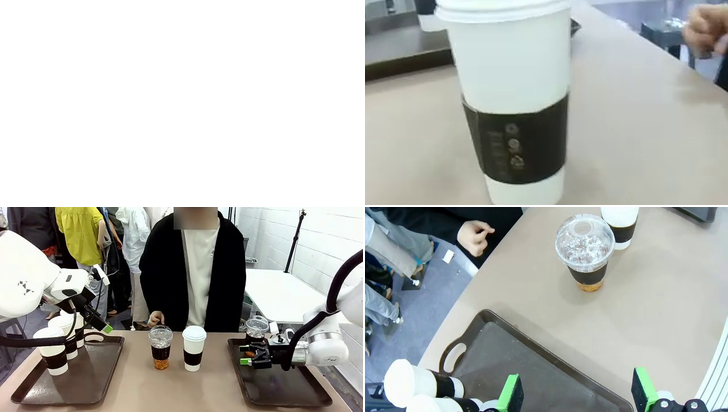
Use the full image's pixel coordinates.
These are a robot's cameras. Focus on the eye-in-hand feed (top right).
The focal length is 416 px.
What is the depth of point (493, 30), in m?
0.22
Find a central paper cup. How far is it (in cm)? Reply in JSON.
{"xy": [516, 93], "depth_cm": 25.1}
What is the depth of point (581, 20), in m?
0.74
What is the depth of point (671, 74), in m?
0.52
